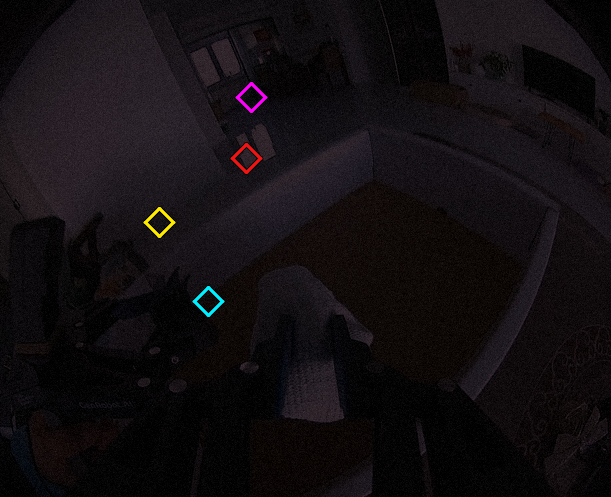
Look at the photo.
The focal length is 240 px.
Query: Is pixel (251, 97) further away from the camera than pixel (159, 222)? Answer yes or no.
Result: Yes
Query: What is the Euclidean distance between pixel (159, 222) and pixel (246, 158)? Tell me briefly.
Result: roughly 102 cm
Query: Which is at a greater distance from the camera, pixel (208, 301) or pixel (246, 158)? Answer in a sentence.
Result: Pixel (246, 158) lies farther out.
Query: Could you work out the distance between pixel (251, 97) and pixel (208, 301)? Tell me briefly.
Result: Roughly 551 cm.
